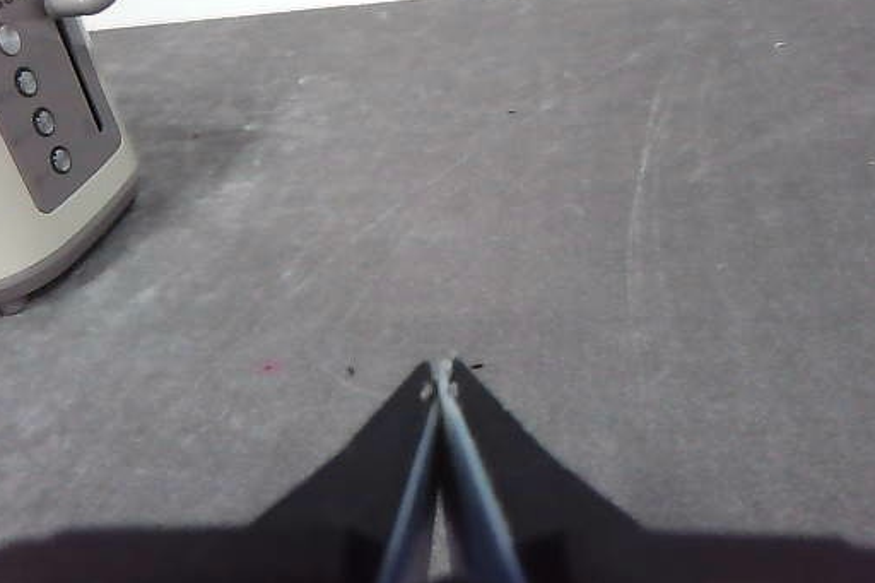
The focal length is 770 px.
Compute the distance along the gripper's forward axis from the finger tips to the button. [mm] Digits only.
258
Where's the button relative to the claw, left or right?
left
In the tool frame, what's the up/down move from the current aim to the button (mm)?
up by 26
